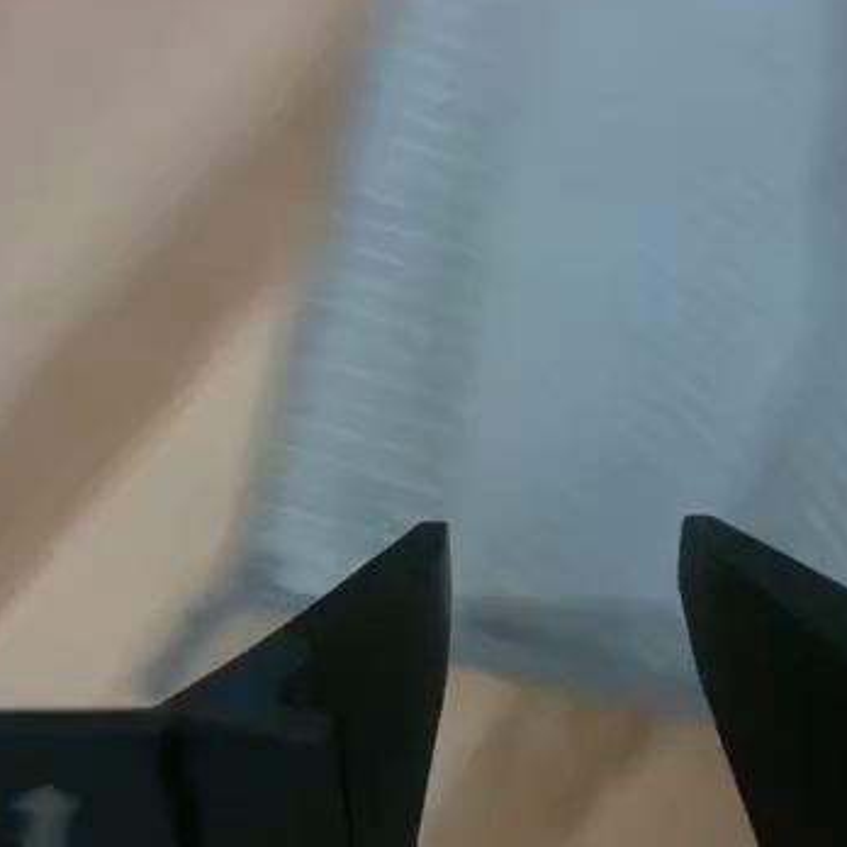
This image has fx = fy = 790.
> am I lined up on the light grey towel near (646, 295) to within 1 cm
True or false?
False.
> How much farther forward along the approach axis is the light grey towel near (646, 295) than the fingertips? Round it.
Approximately 8 cm.
